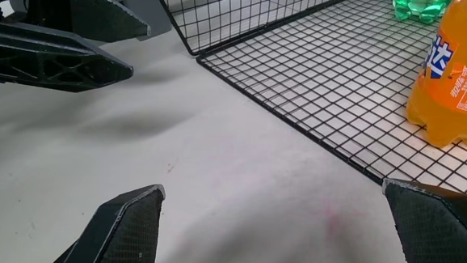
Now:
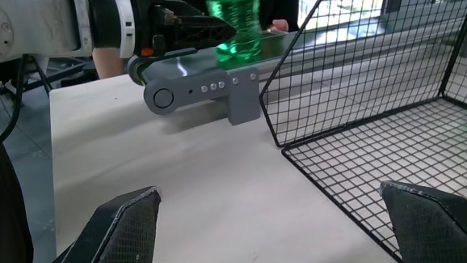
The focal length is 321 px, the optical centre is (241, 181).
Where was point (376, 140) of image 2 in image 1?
[299, 37]
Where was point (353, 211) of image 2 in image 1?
[278, 108]
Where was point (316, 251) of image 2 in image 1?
[239, 152]
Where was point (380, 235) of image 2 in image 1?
[308, 126]
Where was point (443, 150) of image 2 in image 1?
[368, 39]
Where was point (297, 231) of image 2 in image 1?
[218, 137]
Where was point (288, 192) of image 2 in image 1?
[205, 99]
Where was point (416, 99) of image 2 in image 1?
out of view
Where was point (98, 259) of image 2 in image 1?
on the gripper
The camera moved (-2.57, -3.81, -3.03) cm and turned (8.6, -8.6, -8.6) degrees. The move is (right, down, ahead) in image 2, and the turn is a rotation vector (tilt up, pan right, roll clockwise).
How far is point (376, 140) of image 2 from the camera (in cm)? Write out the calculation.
In image 1: (299, 37)
Lens distortion: small
Corrected for the turn = (299, 37) rotated by (-8.6, 8.6, 8.6) degrees = (363, 100)
Parallax in y = 100 - 140 = -40 px
Pixels from centre = 100 - 181 = -81 px
Depth = (focal length * move down - pixels from centre * move ahead) / parallax = (321 * (-3.81) - (-81) * (-3.03)) / (-40) = (-1223.01 - 245.43) / (-40) = -1468.44 / (-40) = 36.7 cm
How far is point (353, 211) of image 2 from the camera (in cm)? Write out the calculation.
In image 1: (278, 108)
Lens distortion: small
Corrected for the turn = (278, 108) rotated by (-8.6, 8.6, 8.6) degrees = (334, 166)
Parallax in y = 166 - 211 = -45 px
Pixels from centre = 166 - 181 = -15 px
Depth = (focal length * move down - pixels from centre * move ahead) / parallax = (321 * (-3.81) - (-15) * (-3.03)) / (-45) = (-1223.01 - 45.45) / (-45) = -1268.46 / (-45) = 28.2 cm
